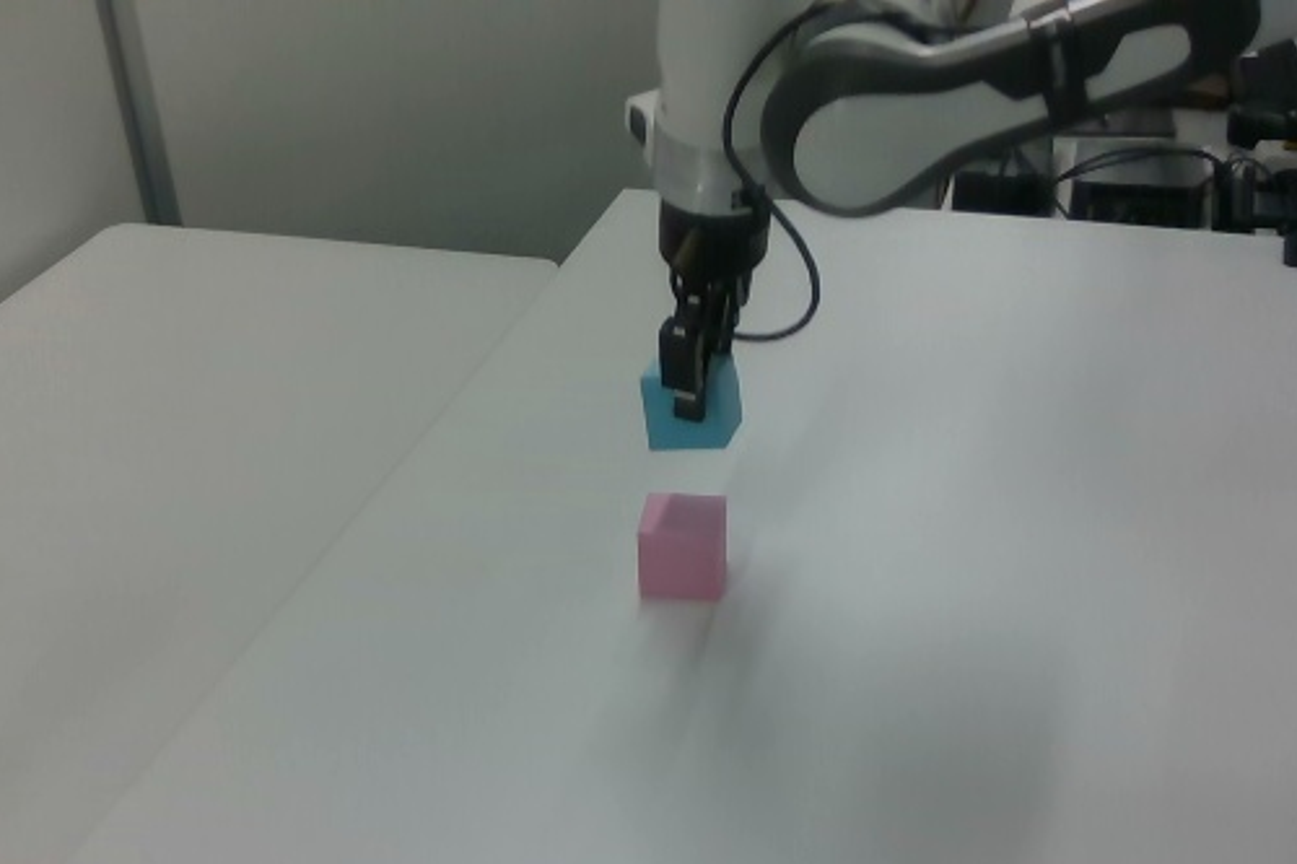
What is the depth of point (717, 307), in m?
1.099
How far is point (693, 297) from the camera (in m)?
1.081
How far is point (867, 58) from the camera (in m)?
0.863
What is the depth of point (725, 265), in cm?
105.7
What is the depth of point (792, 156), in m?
0.888
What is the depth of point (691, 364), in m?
1.087
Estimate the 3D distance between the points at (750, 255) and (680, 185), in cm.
7.6
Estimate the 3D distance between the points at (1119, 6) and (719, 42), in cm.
22.6
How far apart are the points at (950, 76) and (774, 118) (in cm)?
9.9
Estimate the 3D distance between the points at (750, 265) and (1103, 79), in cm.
28.1
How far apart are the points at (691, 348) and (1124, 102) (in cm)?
32.2
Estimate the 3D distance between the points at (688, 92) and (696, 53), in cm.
2.8
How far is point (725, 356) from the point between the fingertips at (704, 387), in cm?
3.1
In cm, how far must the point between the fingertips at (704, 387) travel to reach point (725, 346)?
3.5
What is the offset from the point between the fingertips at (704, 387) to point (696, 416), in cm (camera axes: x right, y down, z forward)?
-0.9, 2.5, -2.5
